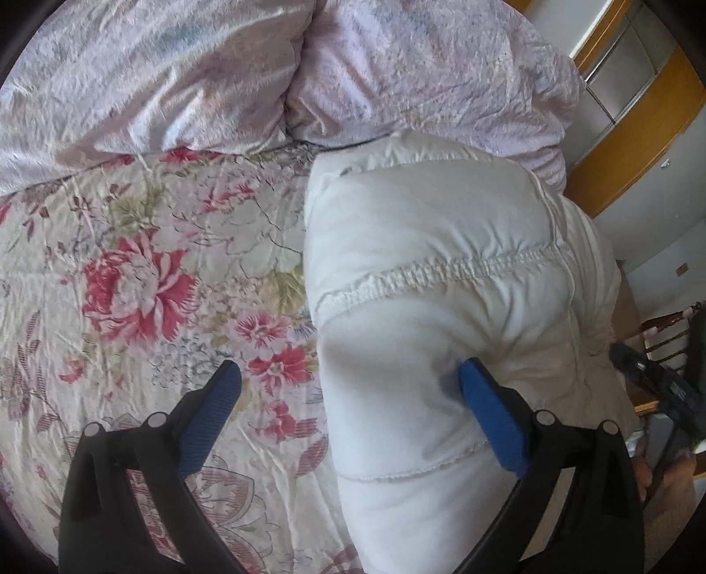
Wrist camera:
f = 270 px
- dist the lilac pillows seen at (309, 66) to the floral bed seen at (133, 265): 0.284m
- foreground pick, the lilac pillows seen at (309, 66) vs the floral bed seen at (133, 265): the floral bed
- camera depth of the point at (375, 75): 0.242m
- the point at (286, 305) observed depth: 0.207m
